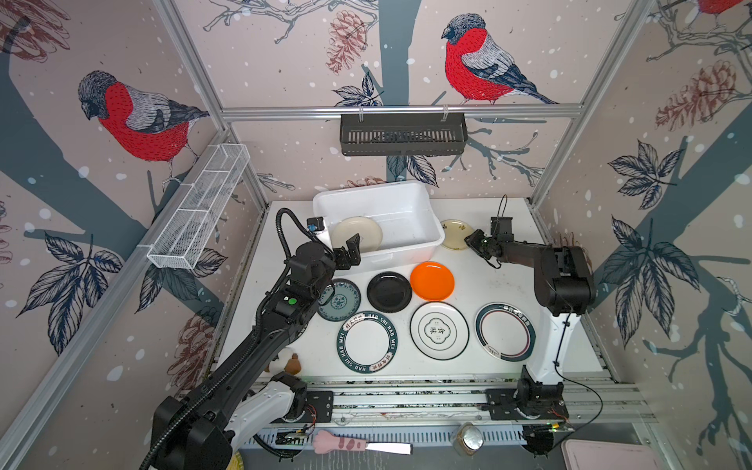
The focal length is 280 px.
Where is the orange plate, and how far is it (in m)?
(431, 280), 0.990 m
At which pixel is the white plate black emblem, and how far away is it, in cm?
(439, 330), 87.1 cm
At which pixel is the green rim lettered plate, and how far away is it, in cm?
(368, 342), 85.0 cm
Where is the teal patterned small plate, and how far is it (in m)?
(346, 306), 0.933 m
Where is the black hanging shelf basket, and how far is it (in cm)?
(361, 136), 96.7 cm
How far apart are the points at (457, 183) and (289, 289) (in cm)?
88.1
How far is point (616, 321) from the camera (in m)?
0.834
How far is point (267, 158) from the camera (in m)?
1.117
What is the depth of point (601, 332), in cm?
90.9
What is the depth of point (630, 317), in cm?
78.2
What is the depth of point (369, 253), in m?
0.896
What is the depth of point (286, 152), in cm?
110.8
